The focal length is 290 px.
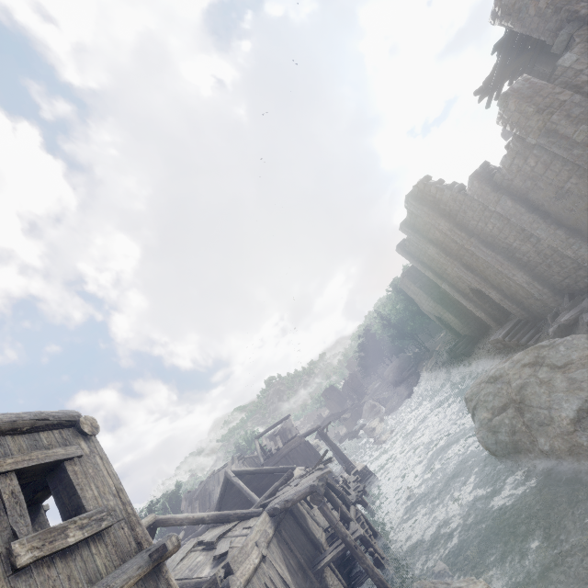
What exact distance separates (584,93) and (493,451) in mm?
15051

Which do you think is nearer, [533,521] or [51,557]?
[51,557]

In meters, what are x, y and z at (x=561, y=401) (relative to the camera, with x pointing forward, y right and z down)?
(10.48, 9.55, 3.85)

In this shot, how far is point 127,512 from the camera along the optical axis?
4918mm

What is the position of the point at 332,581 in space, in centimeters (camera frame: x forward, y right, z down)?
(1331, 173, 1300)

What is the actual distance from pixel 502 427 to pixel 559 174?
1134 cm

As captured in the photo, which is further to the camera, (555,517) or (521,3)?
(521,3)

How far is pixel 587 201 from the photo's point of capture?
41.8ft

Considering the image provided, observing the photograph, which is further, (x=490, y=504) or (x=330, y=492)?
(x=330, y=492)

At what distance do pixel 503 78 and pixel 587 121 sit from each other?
9.43m

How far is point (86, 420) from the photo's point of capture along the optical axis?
5617 millimetres

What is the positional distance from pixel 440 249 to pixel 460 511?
18.4 metres

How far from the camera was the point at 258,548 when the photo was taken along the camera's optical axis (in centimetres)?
1065

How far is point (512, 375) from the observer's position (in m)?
12.8

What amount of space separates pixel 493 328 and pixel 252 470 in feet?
87.8

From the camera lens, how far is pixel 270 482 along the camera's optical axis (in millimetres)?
21531

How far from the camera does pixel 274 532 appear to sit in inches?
486

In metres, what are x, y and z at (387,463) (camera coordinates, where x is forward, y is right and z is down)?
(28.08, 8.91, 16.19)

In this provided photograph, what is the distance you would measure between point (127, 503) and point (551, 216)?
19.9m

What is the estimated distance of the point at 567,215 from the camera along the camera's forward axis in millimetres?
13938

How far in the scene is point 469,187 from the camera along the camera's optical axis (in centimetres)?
1695

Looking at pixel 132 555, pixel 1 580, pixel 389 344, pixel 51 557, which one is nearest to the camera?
pixel 1 580

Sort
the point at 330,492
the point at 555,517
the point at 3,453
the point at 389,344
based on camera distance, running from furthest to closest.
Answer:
the point at 389,344 → the point at 330,492 → the point at 555,517 → the point at 3,453
